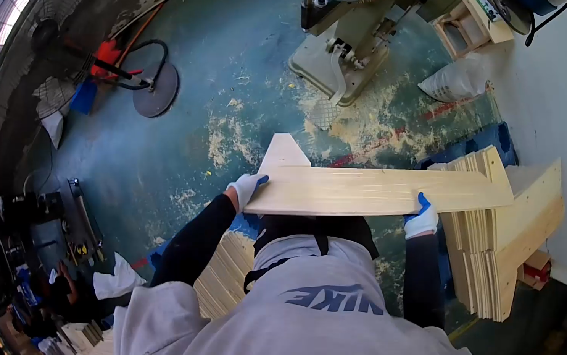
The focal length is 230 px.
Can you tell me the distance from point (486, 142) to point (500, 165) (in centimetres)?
74.3

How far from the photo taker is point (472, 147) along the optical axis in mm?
1219

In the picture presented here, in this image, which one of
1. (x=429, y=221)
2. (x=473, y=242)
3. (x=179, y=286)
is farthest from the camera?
(x=473, y=242)

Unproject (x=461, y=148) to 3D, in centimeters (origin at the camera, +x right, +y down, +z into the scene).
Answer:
(117.8, -18.8, 121.8)

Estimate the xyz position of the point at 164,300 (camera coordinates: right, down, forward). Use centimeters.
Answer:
(-16.6, 16.5, 25.5)

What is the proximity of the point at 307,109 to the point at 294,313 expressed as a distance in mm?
1249

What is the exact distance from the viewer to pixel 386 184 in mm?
601

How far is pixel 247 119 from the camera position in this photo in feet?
4.566

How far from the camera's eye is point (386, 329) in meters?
0.223

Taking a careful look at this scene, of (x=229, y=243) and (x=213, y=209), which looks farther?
(x=229, y=243)

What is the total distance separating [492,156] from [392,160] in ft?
2.319

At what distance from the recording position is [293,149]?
82.9 cm

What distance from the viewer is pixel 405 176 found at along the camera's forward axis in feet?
2.080

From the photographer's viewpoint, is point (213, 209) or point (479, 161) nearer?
point (213, 209)

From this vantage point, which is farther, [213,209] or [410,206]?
[410,206]

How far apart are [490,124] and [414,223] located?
1.585 metres

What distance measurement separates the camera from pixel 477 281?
0.914 metres

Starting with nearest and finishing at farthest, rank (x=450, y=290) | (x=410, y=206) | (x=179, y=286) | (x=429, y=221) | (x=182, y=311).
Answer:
(x=182, y=311), (x=179, y=286), (x=429, y=221), (x=410, y=206), (x=450, y=290)

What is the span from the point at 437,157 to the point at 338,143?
65.1 cm

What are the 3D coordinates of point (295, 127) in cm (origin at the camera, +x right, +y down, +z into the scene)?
(6.9, -29.9, 139.5)

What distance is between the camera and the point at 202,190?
1.445 metres

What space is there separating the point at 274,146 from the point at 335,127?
0.629 meters

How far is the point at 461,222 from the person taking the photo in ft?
3.254
